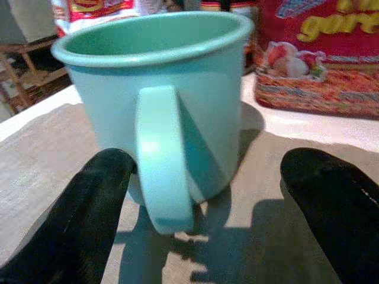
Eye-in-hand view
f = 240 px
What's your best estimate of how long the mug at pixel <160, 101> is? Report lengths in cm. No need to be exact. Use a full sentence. End to end, the mug at pixel <160, 101> spans about 10 cm.
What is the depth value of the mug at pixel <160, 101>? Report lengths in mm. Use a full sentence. In camera coordinates, the mug at pixel <160, 101> has a depth of 74 mm.
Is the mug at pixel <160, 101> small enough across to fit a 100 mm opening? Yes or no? yes
